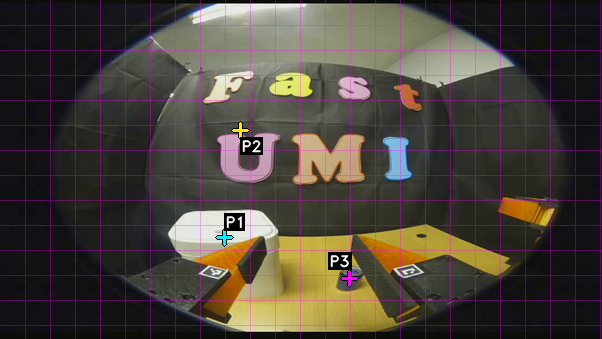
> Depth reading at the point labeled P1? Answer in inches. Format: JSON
{"estimate_in": 9.9}
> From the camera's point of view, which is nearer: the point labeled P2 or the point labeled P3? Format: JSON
{"estimate": "point labeled P3"}
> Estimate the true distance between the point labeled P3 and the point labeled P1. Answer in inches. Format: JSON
{"estimate_in": 13.5}
